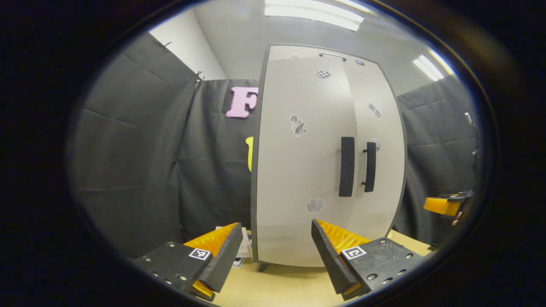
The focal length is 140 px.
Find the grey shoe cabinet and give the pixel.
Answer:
(298, 170)

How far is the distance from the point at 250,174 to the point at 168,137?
704 mm

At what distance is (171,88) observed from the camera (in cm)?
75.0

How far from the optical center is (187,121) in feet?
3.183

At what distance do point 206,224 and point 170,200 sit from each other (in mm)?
351

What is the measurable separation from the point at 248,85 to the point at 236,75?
74.38 inches

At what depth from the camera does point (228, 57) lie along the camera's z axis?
184.4cm

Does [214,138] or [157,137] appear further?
[214,138]

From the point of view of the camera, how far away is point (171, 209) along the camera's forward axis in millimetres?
693

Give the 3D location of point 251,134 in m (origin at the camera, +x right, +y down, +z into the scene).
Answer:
(-0.164, -0.169, 1.015)

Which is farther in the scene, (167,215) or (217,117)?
(217,117)

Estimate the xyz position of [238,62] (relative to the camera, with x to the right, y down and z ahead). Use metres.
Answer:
(-0.677, -2.027, 2.021)

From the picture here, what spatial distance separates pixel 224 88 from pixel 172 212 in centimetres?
125.7

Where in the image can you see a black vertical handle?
(347, 166)

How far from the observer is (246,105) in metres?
1.073

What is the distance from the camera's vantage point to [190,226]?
80.3cm

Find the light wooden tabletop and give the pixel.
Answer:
[277, 290]

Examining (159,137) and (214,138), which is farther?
(214,138)

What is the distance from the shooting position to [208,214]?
86.5cm

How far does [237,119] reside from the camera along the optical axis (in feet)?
3.379
